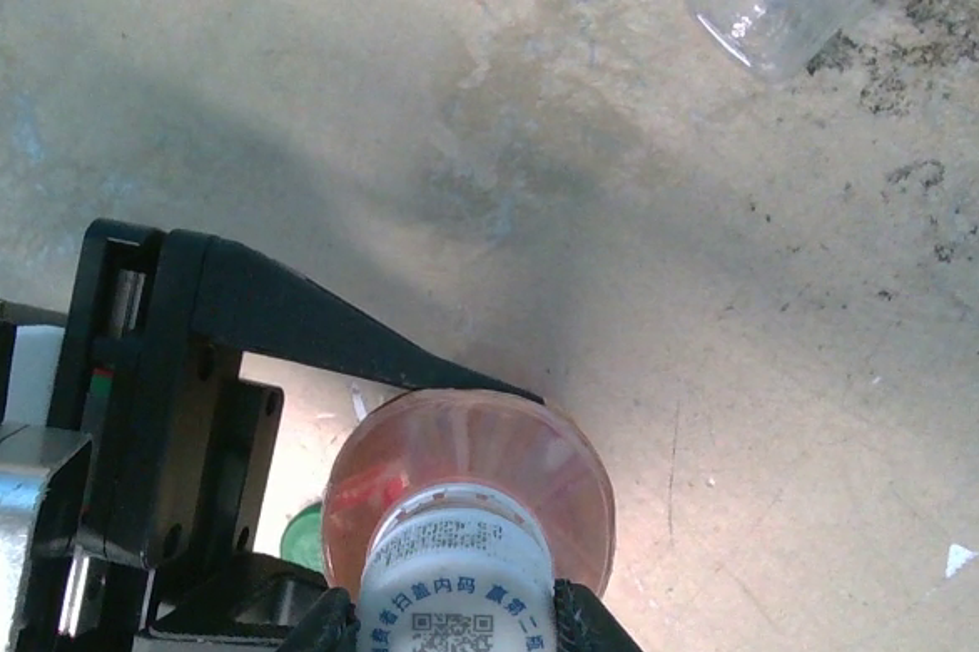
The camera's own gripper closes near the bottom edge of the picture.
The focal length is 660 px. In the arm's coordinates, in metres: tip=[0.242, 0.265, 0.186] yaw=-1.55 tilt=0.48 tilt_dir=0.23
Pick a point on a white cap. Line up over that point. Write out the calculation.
White cap: at (456, 609)
Where the gripper would land: (458, 620)
Error right in the picture ≈ 0.000 m
Error up in the picture ≈ 0.004 m
Picture right, in the arm's axes = (cos(yaw), sin(yaw)) = (cos(-1.55), sin(-1.55)) = (0.021, -1.000)
Picture up, in the arm's axes = (-sin(yaw), cos(yaw)) = (1.000, 0.021)
Move = error right × picture right + error up × picture up = 0.000 × (0.021, -1.000) + 0.004 × (1.000, 0.021) = (0.004, 0.000) m
New position = tip + move = (0.242, 0.265) + (0.004, 0.000) = (0.246, 0.265) m
Length of the move = √(0.004² + 0.000²) = 0.004 m
Lined up to begin with (within 0.02 m)? 0.004 < 0.02, so yes
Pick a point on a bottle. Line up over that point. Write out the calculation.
Bottle: at (468, 497)
Where the gripper would land: (458, 620)
Error right in the picture ≈ 0.000 m
Error up in the picture ≈ 0.017 m
Picture right, in the arm's axes = (cos(yaw), sin(yaw)) = (cos(-1.55), sin(-1.55)) = (0.021, -1.000)
Picture up, in the arm's axes = (-sin(yaw), cos(yaw)) = (1.000, 0.021)
Move = error right × picture right + error up × picture up = 0.000 × (0.021, -1.000) + 0.017 × (1.000, 0.021) = (0.017, 0.000) m
New position = tip + move = (0.242, 0.265) + (0.017, 0.000) = (0.259, 0.265) m
Length of the move = √(0.017² + 0.000²) = 0.017 m
Lined up to begin with (within 0.02 m)? 0.017 < 0.02, so yes
